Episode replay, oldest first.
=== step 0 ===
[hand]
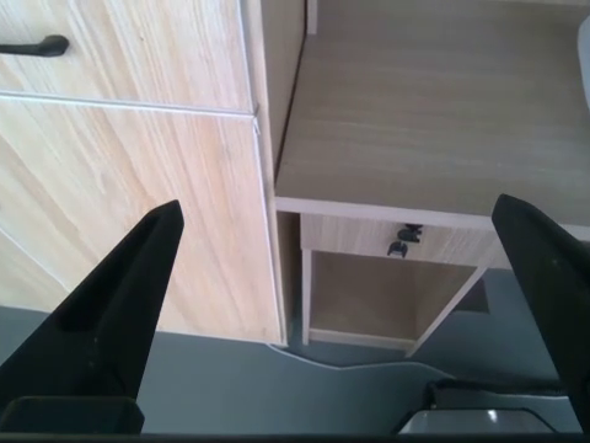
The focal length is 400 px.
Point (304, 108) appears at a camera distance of 55 centimeters.
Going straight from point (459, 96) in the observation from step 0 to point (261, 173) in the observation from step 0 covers 32 centimeters.
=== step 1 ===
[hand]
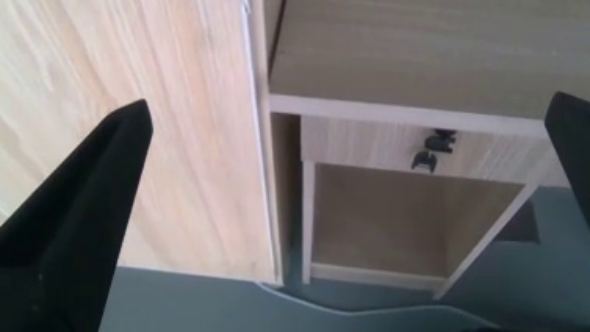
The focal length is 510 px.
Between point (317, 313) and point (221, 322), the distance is 20 centimeters.
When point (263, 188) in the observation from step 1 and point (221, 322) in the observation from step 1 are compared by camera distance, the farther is point (221, 322) in the observation from step 1.
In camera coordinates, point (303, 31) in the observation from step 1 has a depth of 51 centimeters.
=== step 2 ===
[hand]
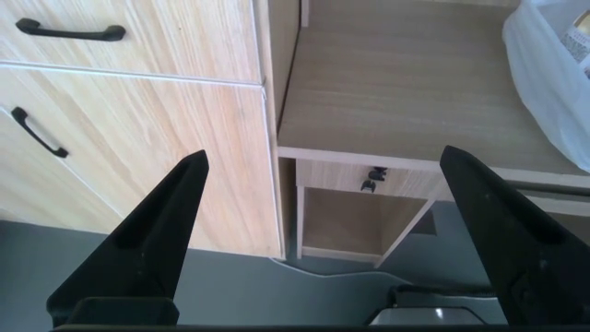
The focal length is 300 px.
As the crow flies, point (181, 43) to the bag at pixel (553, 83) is 52 centimeters.
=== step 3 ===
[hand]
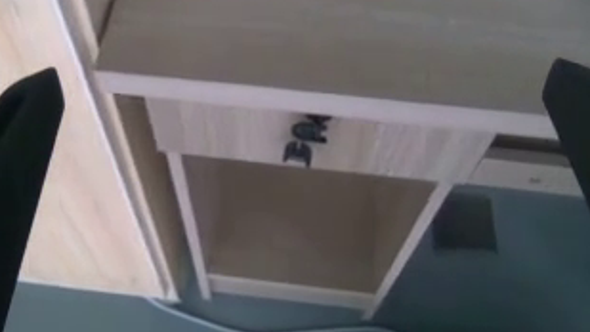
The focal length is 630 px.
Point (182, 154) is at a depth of 59 centimeters.
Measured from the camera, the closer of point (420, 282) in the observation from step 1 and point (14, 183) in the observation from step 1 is point (14, 183) in the observation from step 1.
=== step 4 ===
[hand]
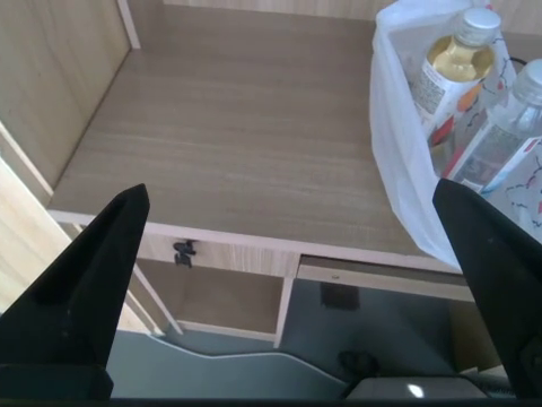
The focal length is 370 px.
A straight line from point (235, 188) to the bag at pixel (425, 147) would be 22 centimeters long.
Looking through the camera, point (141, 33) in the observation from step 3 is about 48 centimeters away.
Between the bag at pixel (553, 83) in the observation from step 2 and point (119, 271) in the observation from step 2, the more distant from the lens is the bag at pixel (553, 83) in the observation from step 2.
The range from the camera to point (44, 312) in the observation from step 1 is 8 centimeters.
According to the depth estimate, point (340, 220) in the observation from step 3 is 107 centimeters from the camera.
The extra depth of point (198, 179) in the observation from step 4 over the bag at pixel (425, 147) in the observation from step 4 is 8 centimeters.
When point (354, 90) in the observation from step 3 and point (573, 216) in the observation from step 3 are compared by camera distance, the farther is point (573, 216) in the observation from step 3.
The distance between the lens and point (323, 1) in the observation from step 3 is 51 centimeters.
